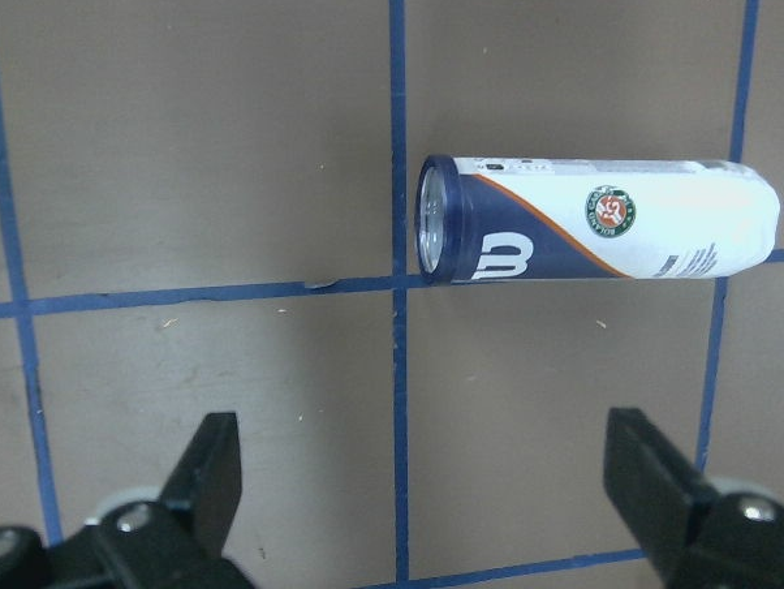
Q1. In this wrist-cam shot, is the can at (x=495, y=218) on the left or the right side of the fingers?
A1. right

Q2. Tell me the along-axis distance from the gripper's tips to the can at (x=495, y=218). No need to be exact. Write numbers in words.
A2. one hundred eighty-three millimetres

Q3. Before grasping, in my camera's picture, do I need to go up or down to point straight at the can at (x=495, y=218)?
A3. up

